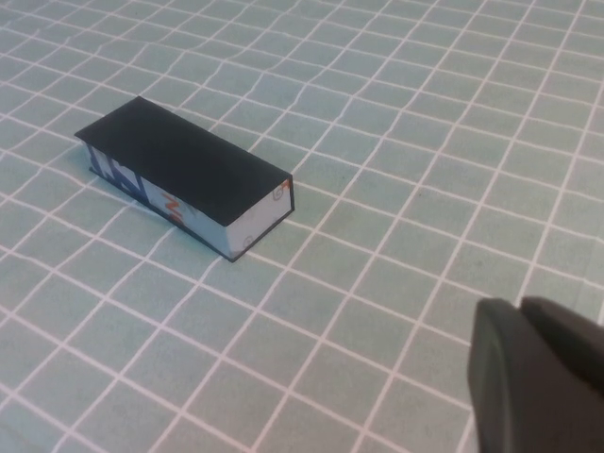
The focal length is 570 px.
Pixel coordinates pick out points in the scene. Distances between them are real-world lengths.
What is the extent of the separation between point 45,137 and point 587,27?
23.40 inches

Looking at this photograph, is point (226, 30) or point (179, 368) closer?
point (179, 368)

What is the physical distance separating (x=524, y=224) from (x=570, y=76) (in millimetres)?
233

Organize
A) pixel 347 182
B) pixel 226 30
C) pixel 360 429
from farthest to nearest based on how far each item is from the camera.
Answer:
1. pixel 226 30
2. pixel 347 182
3. pixel 360 429

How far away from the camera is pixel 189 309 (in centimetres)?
38.1

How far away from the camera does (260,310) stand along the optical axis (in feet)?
1.257

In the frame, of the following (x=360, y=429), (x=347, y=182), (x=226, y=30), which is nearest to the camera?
(x=360, y=429)

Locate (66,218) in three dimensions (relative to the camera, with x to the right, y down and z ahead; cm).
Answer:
(-18.0, -1.6, 44.3)

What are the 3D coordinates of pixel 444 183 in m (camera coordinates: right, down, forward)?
(0.122, -0.047, 0.486)

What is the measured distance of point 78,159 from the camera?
50.0cm

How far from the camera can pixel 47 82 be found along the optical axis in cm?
60.8

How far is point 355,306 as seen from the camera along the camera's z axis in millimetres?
389

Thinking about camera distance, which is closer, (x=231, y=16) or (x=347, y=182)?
(x=347, y=182)

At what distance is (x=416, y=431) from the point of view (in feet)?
1.086

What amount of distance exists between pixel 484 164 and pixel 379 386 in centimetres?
24.0

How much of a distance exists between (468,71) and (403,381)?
38.7 cm

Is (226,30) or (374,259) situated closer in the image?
(374,259)

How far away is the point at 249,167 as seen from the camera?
1.382 ft

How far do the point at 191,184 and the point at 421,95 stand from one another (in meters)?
0.284

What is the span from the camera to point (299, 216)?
447 millimetres

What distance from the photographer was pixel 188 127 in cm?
46.0

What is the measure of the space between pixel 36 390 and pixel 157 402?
0.074 m

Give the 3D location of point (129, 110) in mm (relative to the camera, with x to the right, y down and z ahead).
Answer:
(-143, -107, 481)
